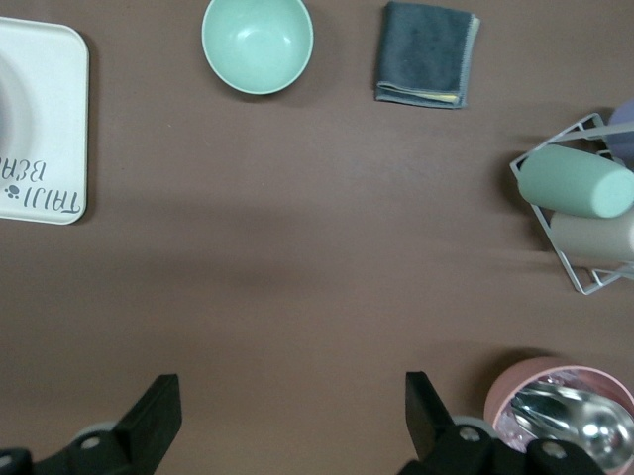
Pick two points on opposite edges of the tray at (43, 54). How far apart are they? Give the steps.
True size ≈ 26.8 cm
Edges: (44, 23), (44, 222)
Size in the image = 222 − 23 = 199 px
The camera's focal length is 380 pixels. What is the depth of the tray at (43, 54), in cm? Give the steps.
Depth = focal length × true size / size in the image = 380 × 26.8 / 199 = 51.2 cm
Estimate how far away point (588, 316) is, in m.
0.57
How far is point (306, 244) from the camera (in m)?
0.56
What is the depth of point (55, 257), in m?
0.56
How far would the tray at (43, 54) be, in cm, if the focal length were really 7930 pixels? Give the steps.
Depth = focal length × true size / size in the image = 7930 × 26.8 / 199 = 1068.0 cm
